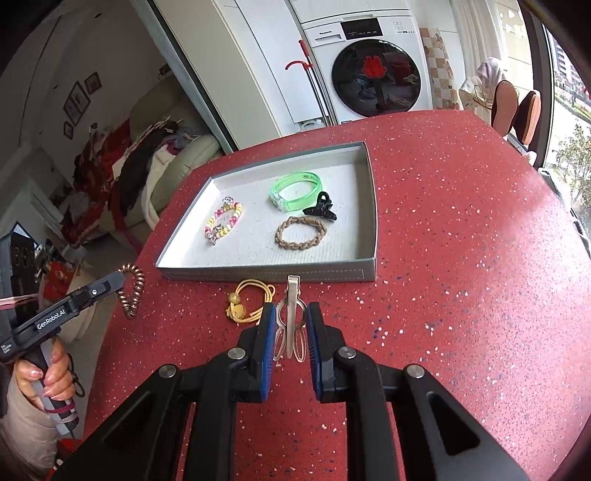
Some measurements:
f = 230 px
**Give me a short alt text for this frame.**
Gripper over hair ties on red table

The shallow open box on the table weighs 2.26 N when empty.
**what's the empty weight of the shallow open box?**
2.26 N

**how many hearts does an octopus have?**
three hearts

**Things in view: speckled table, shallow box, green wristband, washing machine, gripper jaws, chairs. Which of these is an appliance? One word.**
Washer

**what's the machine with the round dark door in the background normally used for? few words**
washing clothes

**Which is more close to camera, the red table at <462, 240> or pixel <137, 214>?**
red table at <462, 240>

